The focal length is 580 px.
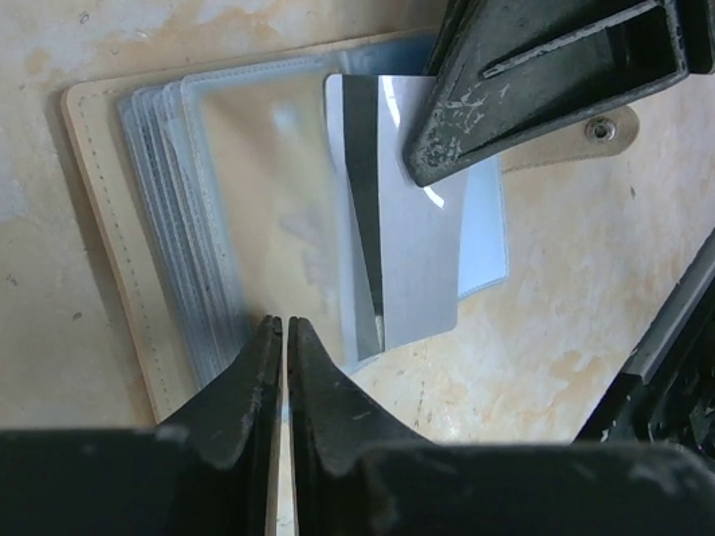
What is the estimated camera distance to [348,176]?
17.2 centimetres

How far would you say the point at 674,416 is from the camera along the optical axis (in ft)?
1.239

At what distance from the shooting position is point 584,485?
0.034 meters

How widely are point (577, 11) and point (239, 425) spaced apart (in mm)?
157

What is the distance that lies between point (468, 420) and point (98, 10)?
0.205 m

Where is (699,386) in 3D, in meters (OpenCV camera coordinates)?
(0.214, 0.075, 0.395)

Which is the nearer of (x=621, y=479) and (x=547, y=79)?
(x=621, y=479)

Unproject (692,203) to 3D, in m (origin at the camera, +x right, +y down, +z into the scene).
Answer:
(0.212, -0.042, 0.398)

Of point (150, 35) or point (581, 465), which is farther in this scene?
point (150, 35)

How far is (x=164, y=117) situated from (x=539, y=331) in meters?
0.210

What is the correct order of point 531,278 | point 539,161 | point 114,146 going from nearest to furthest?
point 114,146 < point 539,161 < point 531,278

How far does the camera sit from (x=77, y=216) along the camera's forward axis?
0.433 feet

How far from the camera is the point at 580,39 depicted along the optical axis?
178mm

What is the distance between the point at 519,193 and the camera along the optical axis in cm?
26.1

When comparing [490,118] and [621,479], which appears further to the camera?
[490,118]

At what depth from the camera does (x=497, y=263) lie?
24.5 centimetres

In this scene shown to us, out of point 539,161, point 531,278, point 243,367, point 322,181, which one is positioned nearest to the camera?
point 243,367

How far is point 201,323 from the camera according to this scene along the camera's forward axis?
0.144 m

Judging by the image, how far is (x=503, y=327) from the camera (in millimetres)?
263

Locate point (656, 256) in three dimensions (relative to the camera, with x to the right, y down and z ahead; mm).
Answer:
(175, -7, 367)

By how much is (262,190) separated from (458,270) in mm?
89

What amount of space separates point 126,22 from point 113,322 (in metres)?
0.075

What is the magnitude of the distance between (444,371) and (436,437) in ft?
0.087
